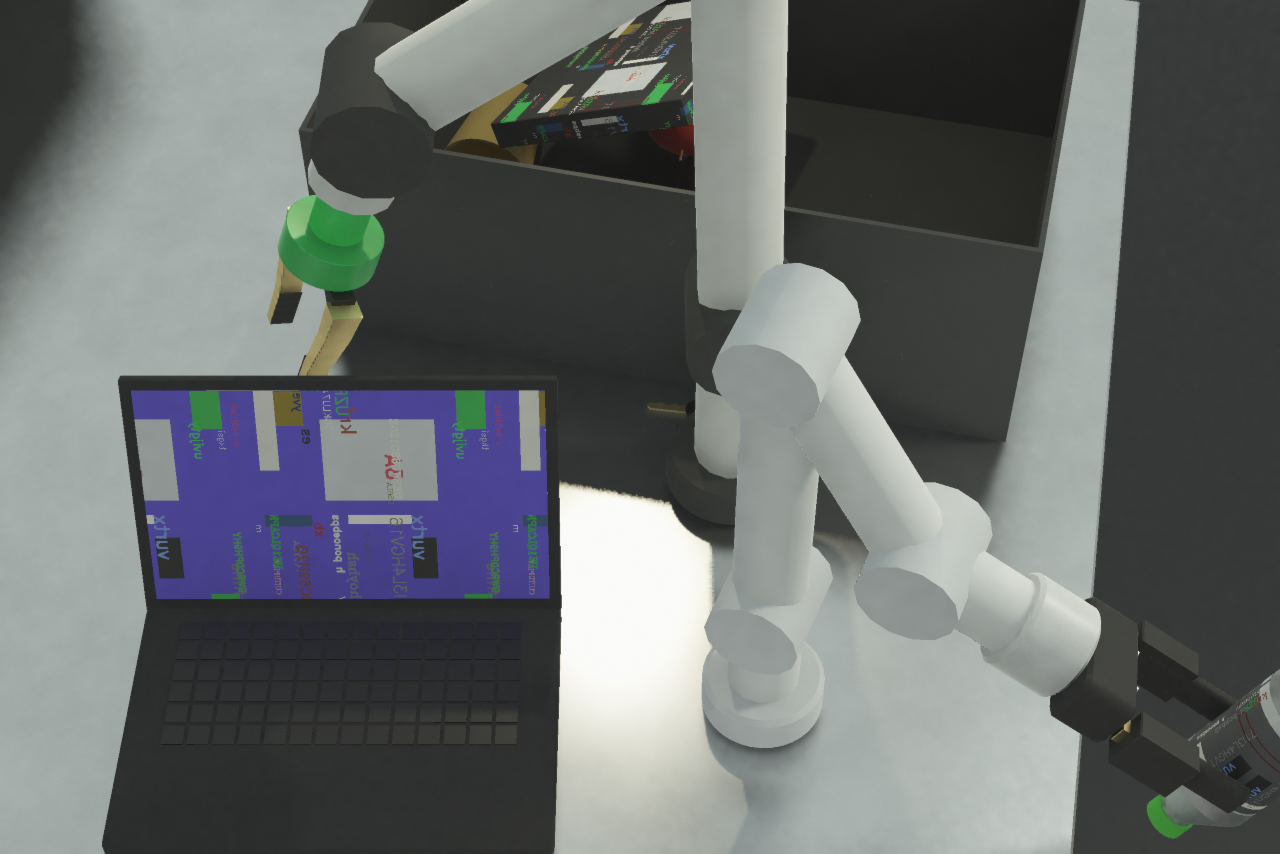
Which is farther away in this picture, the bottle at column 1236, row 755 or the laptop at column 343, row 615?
the laptop
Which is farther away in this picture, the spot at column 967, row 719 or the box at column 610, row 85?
the box at column 610, row 85
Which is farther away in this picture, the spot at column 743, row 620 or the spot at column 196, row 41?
the spot at column 196, row 41
